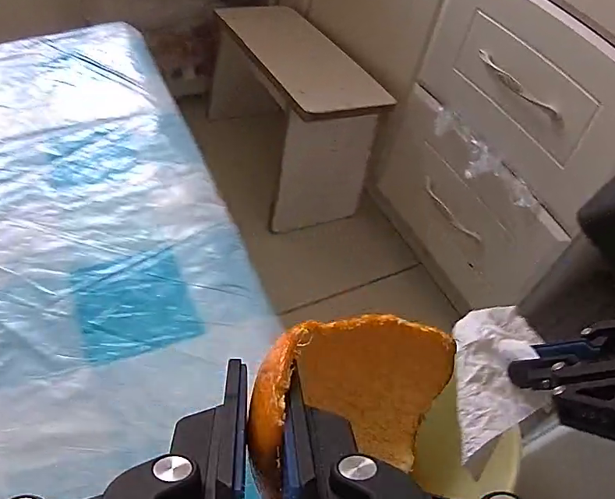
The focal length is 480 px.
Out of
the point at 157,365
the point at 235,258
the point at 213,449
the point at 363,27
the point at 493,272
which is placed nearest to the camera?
the point at 213,449

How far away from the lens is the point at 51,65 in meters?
0.326

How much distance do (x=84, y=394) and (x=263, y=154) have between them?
0.834m

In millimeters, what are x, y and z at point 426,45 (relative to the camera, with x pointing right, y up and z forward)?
(181, 298, 650)

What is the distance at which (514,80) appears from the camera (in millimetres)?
518

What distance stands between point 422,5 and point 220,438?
0.696 m

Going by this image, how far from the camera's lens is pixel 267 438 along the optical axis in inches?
3.81

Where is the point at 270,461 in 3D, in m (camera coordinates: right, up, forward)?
(-0.007, -0.045, 0.095)

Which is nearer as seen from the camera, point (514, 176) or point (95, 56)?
point (95, 56)

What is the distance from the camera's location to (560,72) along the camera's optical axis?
47.4 centimetres

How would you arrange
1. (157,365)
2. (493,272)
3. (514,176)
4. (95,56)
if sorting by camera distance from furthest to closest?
(493,272) > (514,176) > (95,56) > (157,365)

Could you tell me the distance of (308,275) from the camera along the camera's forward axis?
797mm

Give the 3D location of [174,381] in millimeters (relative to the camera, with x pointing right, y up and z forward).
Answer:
(-55, -56, 190)

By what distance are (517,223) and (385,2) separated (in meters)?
0.400

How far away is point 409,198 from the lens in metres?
0.776

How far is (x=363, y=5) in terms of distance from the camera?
0.739m

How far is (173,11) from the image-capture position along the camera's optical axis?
876mm

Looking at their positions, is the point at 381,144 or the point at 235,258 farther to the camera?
the point at 381,144

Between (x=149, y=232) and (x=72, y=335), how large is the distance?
0.070 metres

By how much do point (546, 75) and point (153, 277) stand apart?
1.638 feet

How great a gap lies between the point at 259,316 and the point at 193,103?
0.908 meters

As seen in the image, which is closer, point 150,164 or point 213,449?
point 213,449

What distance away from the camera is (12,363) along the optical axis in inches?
7.00
